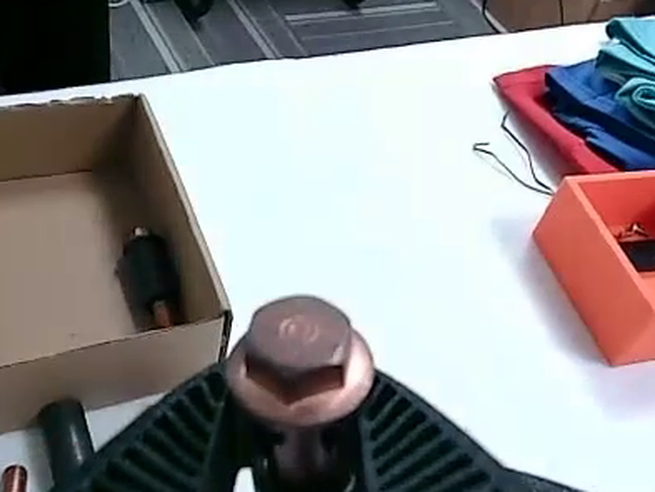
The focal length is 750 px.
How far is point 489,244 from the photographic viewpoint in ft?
1.495

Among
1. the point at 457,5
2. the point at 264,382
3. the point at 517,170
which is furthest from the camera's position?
the point at 457,5

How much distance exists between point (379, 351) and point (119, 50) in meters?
1.264

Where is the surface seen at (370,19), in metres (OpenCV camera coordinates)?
(0.101, -0.530, 1.757)

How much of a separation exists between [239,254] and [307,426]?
0.309 m

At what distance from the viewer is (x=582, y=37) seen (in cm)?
63.7

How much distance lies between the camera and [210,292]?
0.333 m

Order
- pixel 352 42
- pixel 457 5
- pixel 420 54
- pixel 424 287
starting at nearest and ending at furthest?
pixel 424 287, pixel 420 54, pixel 352 42, pixel 457 5

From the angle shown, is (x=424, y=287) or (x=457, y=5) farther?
(x=457, y=5)

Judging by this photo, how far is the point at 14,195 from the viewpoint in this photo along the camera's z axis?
40.0 cm

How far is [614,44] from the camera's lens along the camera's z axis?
21.17 inches

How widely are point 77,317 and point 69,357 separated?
0.064m

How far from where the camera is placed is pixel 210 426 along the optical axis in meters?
0.104

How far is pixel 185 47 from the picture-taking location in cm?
154.1

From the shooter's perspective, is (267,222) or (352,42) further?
(352,42)

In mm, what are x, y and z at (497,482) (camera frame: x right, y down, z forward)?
(19, 27, 85)

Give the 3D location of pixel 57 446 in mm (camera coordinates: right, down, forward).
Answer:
(-109, 81, 307)

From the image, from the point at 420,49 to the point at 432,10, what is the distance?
4.442 ft

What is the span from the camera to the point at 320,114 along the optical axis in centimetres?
50.1

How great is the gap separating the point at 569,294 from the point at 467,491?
37.8 cm

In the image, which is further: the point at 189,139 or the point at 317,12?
the point at 317,12

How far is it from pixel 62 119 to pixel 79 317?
0.347ft

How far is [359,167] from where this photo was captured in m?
0.475
